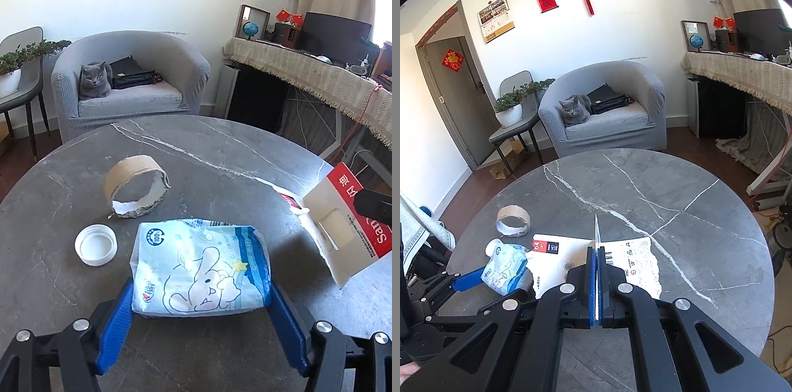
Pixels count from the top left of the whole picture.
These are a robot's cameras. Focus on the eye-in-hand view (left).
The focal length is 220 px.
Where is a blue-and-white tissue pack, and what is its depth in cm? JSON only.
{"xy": [199, 267], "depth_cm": 11.4}
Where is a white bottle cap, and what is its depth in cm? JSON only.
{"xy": [96, 245], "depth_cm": 14.5}
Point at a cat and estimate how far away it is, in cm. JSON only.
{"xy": [93, 81], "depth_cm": 66.4}
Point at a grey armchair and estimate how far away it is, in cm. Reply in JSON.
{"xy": [135, 100], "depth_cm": 80.5}
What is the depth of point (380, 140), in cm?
53.5
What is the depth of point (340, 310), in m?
0.145
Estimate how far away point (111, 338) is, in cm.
7.4
